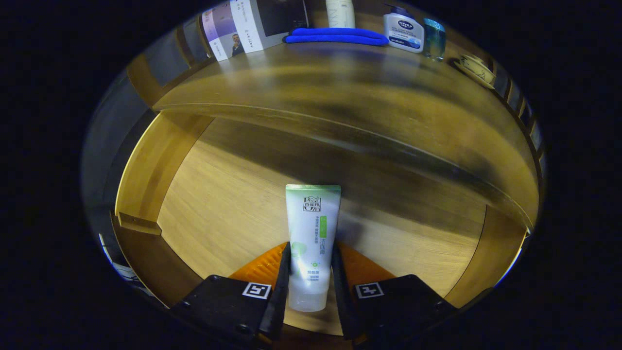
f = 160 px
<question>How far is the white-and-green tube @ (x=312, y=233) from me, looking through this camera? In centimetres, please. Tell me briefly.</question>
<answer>I'd estimate 10.9 cm.</answer>
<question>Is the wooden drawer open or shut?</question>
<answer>The drawer is open.</answer>
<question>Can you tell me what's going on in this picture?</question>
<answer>A gripper with black and orange fingers holds a white-and-green tube over a wooden drawer, with a few bottles, a blue item and other things on the surface beyond it.</answer>
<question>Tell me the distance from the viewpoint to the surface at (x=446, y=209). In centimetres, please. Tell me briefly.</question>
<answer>Maybe 14.7 cm.</answer>
